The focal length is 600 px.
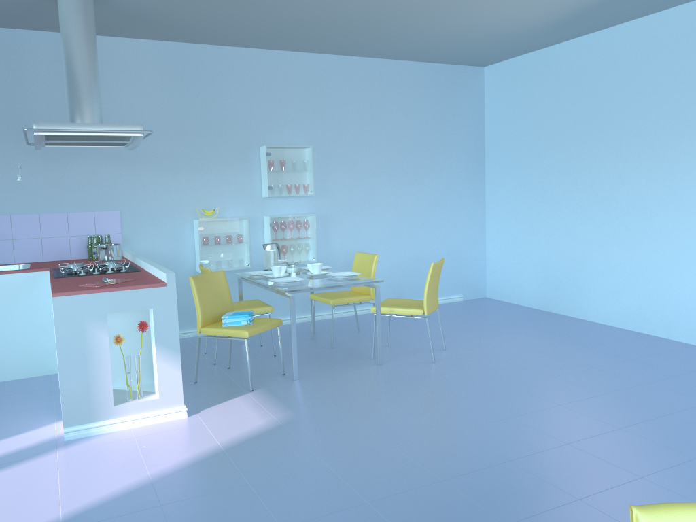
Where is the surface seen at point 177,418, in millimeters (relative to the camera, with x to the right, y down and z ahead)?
(-928, 857, 3283)

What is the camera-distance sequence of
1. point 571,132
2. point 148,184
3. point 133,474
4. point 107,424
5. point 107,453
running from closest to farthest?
point 133,474, point 107,453, point 107,424, point 148,184, point 571,132

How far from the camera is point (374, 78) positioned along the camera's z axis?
5.88 meters

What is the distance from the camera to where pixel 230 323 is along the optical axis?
3.86 meters

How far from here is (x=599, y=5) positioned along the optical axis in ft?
14.5

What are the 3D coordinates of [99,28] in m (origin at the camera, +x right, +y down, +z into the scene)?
(-1.88, -1.76, 4.57)

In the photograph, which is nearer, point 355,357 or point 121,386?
point 121,386

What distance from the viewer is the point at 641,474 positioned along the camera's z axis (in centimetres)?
247

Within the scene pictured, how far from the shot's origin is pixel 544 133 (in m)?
5.70

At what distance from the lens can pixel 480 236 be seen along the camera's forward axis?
261 inches

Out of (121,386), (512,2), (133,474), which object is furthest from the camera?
(512,2)

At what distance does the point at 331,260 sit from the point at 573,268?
2.24m

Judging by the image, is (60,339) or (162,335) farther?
(162,335)

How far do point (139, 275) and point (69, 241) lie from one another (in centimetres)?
155

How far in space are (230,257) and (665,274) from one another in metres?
3.50

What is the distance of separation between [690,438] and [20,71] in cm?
495

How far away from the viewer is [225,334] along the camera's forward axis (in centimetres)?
376

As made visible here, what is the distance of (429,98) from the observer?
618 cm

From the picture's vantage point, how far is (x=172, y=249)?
5.14 meters

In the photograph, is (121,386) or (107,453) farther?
(121,386)

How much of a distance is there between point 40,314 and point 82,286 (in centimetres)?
127

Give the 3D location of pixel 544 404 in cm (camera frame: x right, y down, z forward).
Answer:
(108, 79, 331)

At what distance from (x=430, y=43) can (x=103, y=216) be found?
3.17 metres
